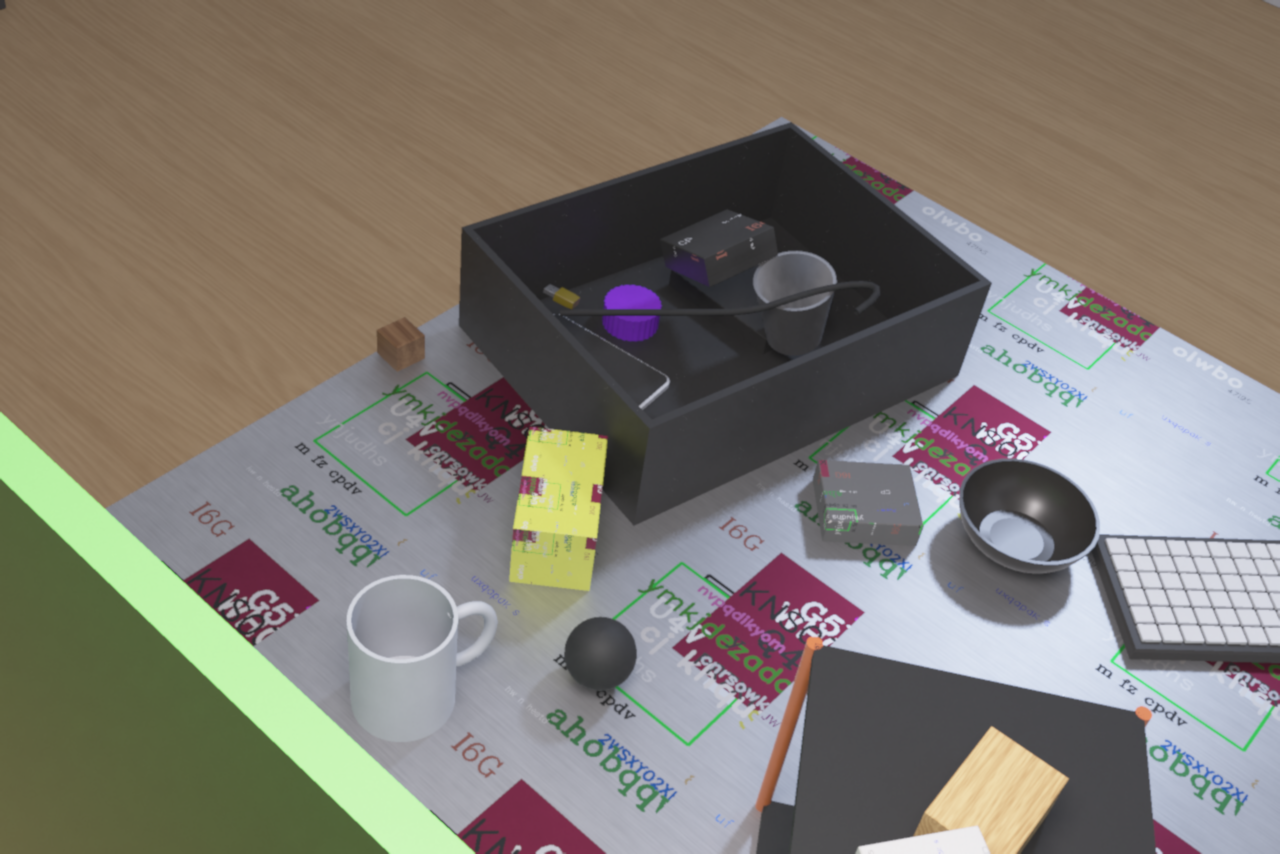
Q1. The mug located at (408,633) is how far from the camera? Reply in plain English.
A1. Approximately 3.6 feet.

Q2. Which is nearest the camera out of the cap located at (631,323) and the box located at (558,509)? Reply in plain English.
A2. The nearer one is the box.

Q3. Give me the direct distance from the surface at (455,274) to the bowl located at (1027,515). Reply in plain English.
A3. Approximately 5.9 feet.

Q4. Find the depth of the bowl located at (1027,515). Reply in plain English.
A4. I'd say 4.3 feet.

Q5. 10 feet: is the surface at (529,346) farther than that from the camera? True or false?
A5. false

